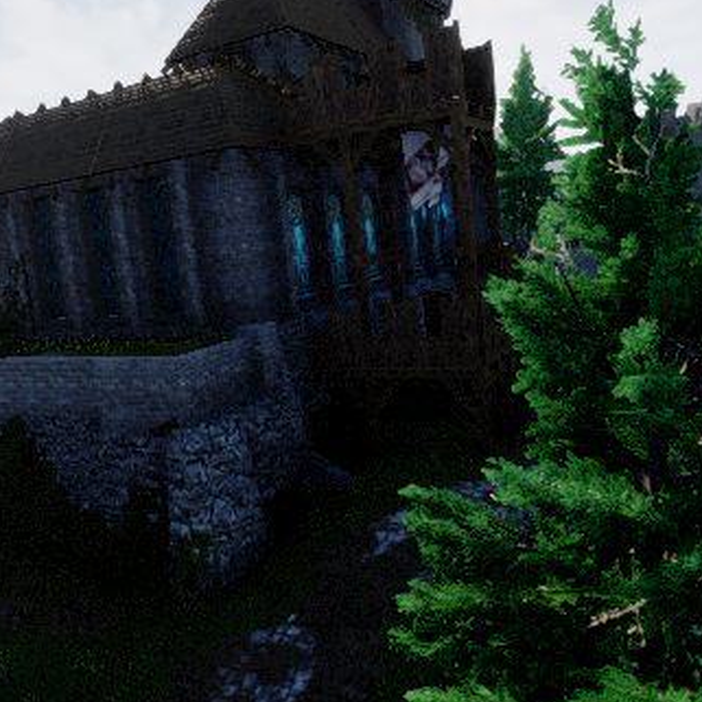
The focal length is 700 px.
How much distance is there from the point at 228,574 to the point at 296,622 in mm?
2824

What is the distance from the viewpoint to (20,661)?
674 inches

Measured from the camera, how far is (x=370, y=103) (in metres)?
21.8

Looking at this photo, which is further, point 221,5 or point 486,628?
point 221,5

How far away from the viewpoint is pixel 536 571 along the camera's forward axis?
5.72m

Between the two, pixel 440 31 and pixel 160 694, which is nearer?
pixel 160 694

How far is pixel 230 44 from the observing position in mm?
31424

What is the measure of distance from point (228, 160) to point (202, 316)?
5.26 metres

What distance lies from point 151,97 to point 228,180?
521 centimetres

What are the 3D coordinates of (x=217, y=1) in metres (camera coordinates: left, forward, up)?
(6.49, 33.08, 16.93)

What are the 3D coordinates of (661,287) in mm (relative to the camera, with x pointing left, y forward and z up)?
(-2161, 4967, 457)

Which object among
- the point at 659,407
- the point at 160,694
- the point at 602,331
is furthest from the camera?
the point at 160,694

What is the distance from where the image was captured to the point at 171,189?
77.3 feet

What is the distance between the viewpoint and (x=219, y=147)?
21846 mm

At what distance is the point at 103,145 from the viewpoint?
25.0 metres

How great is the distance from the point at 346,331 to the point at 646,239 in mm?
19124

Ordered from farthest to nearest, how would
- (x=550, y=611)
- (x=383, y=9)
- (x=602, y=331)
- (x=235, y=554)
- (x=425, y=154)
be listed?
1. (x=383, y=9)
2. (x=425, y=154)
3. (x=235, y=554)
4. (x=550, y=611)
5. (x=602, y=331)

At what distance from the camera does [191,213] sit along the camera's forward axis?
76.2 ft

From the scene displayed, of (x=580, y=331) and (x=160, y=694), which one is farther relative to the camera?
(x=160, y=694)

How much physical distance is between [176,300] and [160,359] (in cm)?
595

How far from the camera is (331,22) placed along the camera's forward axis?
35.1m

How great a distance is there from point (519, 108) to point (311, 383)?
26.4 meters

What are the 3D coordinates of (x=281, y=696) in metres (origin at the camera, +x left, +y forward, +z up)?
(1.48, 14.63, -7.11)
